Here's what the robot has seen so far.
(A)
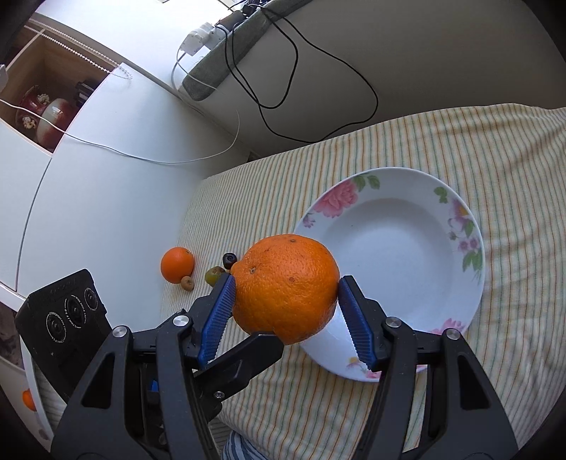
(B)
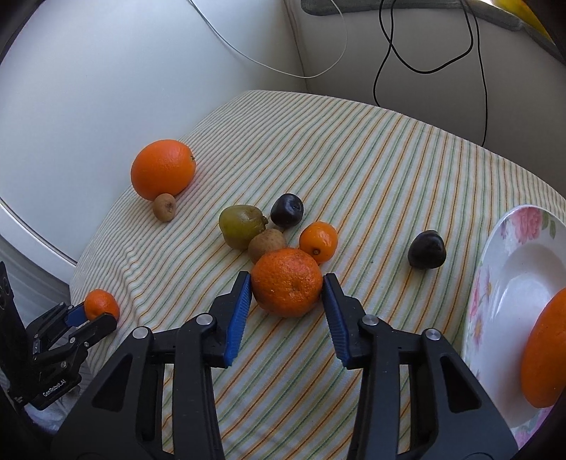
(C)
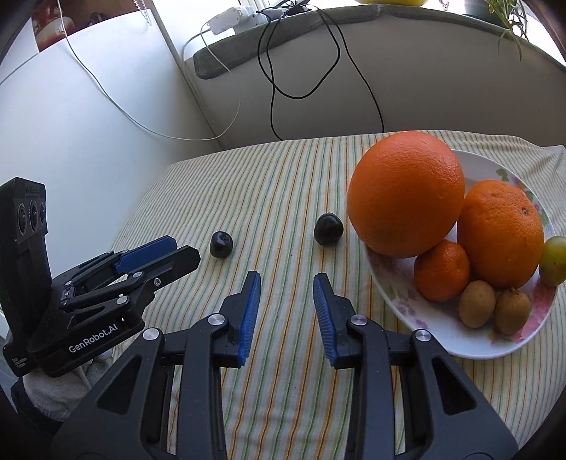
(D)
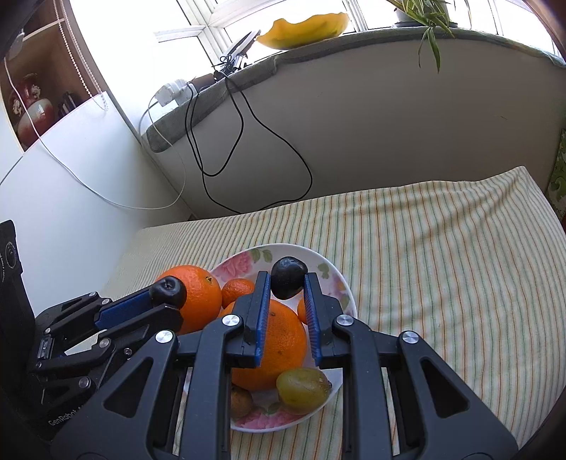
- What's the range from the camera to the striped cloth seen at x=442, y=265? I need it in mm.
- Approximately 160 mm
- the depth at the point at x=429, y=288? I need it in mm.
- Approximately 154 mm
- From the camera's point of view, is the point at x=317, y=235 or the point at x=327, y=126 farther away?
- The point at x=327, y=126
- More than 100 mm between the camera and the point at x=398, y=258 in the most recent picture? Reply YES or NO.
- YES
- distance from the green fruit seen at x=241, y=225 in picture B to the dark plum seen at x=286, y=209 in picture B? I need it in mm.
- Approximately 33 mm
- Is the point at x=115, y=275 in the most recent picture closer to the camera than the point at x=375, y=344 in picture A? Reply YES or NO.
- NO
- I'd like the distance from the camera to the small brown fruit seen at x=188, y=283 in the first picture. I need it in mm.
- Approximately 365 mm
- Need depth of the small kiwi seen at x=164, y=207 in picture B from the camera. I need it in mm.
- Approximately 188 mm
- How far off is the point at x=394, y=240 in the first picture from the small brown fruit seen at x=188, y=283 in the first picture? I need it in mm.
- Approximately 348 mm
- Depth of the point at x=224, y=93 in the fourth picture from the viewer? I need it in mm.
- Approximately 371 mm
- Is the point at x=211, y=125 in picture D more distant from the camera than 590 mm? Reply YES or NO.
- NO
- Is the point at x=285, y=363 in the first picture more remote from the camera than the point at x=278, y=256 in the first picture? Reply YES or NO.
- YES
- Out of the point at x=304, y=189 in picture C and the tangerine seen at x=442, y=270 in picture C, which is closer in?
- The tangerine seen at x=442, y=270 in picture C
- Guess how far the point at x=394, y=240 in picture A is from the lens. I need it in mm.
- Approximately 177 mm
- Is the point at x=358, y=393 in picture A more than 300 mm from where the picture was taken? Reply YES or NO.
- NO
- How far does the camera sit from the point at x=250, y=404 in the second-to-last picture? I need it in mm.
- Approximately 106 mm
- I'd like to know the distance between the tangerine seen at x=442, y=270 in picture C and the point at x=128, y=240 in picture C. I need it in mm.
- Approximately 385 mm
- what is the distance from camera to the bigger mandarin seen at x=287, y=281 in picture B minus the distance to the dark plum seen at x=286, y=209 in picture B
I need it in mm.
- Approximately -46 mm
